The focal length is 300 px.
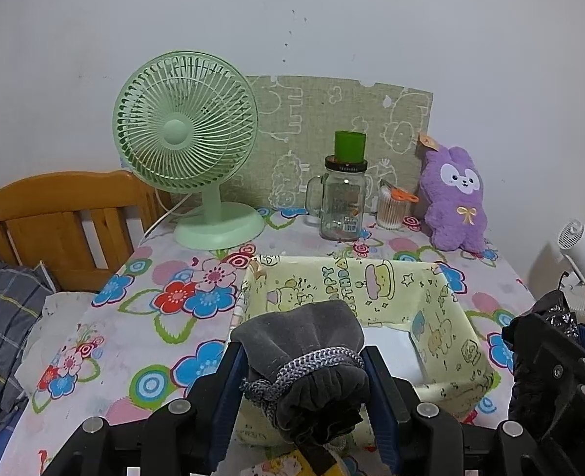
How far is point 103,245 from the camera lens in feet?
2.259

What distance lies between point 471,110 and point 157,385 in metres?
0.723

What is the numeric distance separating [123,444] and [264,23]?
63.0 centimetres

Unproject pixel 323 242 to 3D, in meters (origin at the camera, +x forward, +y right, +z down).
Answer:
(0.521, 0.053, 0.008)

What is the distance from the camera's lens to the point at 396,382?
0.086 m

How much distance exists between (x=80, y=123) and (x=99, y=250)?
354 mm

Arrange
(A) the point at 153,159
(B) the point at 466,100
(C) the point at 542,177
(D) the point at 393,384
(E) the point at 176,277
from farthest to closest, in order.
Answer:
(C) the point at 542,177
(B) the point at 466,100
(E) the point at 176,277
(A) the point at 153,159
(D) the point at 393,384

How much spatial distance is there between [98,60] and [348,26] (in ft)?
1.776

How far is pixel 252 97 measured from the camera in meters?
0.372

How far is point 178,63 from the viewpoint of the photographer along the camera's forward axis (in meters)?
0.326

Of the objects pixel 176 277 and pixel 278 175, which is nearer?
pixel 176 277

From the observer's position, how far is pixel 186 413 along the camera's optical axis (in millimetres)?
69

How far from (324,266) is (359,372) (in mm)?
198

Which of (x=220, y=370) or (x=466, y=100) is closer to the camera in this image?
(x=220, y=370)

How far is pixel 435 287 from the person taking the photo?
27.4 cm

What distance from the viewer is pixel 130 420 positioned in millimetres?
219

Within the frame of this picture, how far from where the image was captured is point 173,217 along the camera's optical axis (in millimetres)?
610

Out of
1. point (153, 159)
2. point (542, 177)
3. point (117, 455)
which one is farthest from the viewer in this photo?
point (542, 177)

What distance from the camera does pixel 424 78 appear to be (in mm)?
504

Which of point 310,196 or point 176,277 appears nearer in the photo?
point 176,277

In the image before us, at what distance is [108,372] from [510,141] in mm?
849

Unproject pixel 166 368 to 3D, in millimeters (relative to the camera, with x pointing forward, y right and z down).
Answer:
(281, -137, 136)

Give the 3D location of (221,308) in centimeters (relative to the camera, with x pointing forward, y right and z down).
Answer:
(36.9, -9.1, 8.9)
